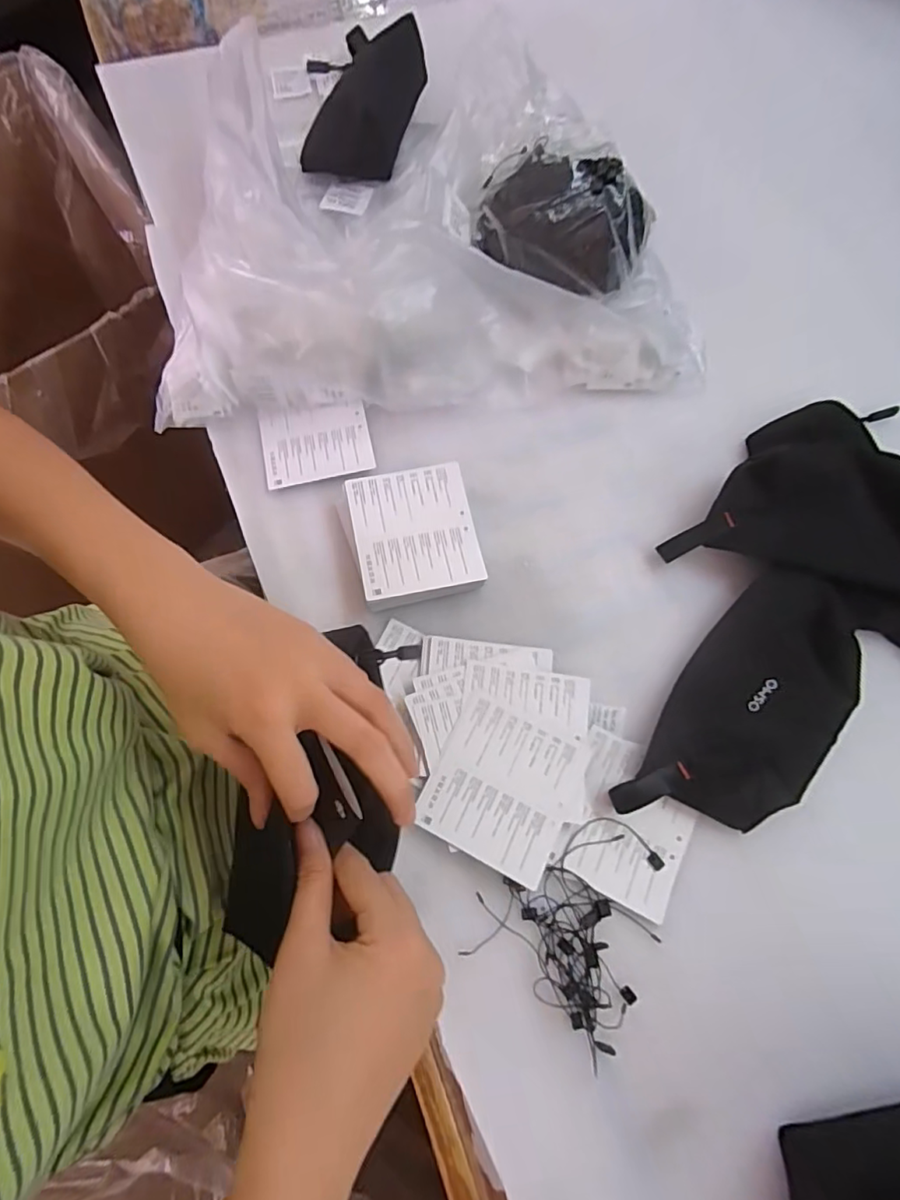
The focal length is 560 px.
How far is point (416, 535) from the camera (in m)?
0.417
